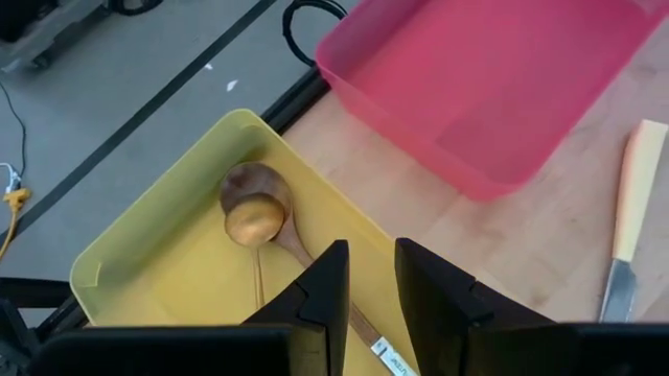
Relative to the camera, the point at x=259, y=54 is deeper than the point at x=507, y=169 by 116 centimetres.
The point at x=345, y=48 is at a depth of 29 centimetres.
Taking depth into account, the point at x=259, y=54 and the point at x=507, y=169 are 137 centimetres apart.
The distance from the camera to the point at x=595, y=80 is 28 centimetres.
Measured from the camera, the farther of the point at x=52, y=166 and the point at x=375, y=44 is the point at x=52, y=166.
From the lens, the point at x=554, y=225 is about 25 centimetres away.
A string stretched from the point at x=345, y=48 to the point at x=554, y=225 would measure 22 centimetres.
